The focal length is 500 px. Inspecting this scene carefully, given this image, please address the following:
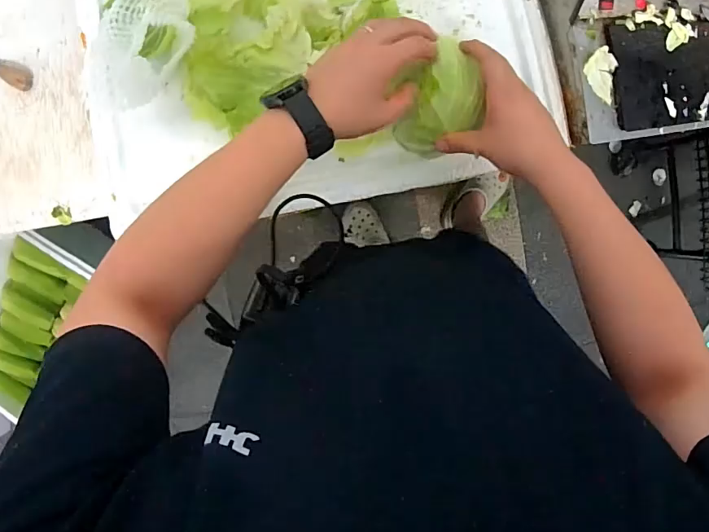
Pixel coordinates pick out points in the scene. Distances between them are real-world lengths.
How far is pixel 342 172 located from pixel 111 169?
0.312 m

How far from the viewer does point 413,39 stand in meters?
0.412

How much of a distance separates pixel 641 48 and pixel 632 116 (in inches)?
3.29

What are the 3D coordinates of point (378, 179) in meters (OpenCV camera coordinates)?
(0.029, -0.101, 0.581)

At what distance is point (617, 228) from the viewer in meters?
0.361

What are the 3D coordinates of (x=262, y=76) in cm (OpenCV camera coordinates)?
(-10.7, -22.1, 54.7)

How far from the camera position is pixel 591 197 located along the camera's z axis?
1.242 feet

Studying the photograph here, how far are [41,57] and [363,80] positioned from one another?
0.562 m

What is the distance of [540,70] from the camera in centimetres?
55.5

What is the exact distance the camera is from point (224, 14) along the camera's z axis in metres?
0.533

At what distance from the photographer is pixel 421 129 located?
18.96 inches

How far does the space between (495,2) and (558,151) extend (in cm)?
29.1

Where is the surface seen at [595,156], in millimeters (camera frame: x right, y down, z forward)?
(761, -315, 1401)

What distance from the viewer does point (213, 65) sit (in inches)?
21.49

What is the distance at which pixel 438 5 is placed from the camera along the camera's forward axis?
562mm

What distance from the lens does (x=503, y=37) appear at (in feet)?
1.909
